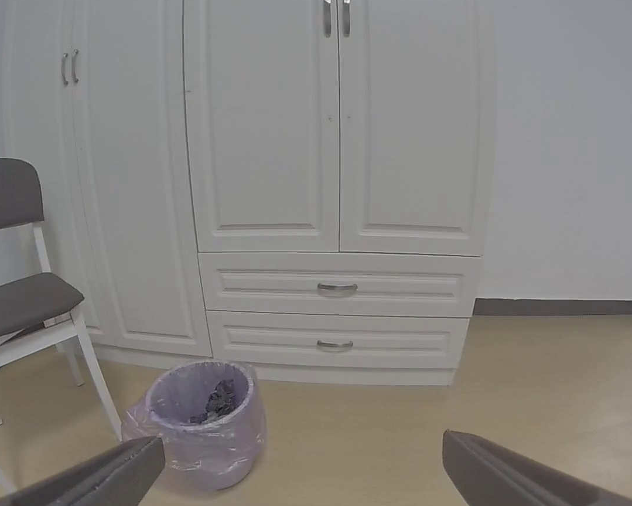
- does pixel (477,269) exceed 50 in in distance from the camera
Reply YES or NO.
= NO
- How far is pixel (486,299) from me, looking through this camera, in inches? No need to be exact. Number only.
= 55
- Find the distance between pixel (365,295) and pixel (477,269). Measure in inches. No need to be exact. Number only.
= 13
- Depth check: which is nearer the camera, pixel (365,295) or pixel (417,95)?
= pixel (417,95)
